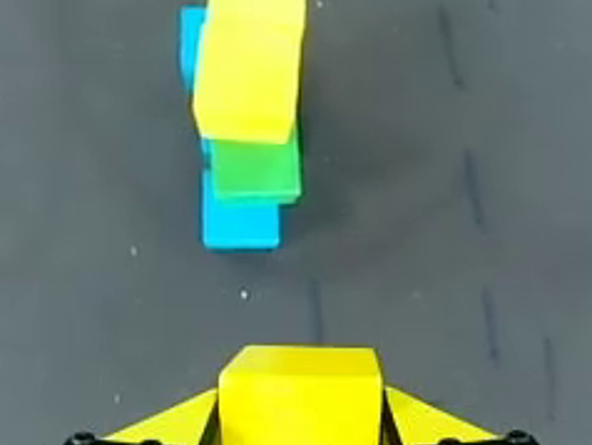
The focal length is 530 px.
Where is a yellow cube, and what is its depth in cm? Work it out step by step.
Position in the image: (249, 48)
Opposite edges: (203, 39), (300, 49)
Size in the image = sqrt((300 - 203)^2 + (49 - 39)^2) = 98 px
Physical size ≈ 2.9 cm
Depth = focal length * physical size / size in the image = 530 * 2.9 / 98 = 15.7 cm
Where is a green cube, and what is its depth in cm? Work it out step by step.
Position in the image: (249, 172)
Opposite edges: (212, 166), (299, 166)
Size in the image = 299 - 212 = 87 px
Physical size ≈ 2.9 cm
Depth = focal length * physical size / size in the image = 530 * 2.9 / 87 = 17.7 cm
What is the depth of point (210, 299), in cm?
22.7
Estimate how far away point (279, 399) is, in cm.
9.2
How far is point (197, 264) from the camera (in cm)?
22.8
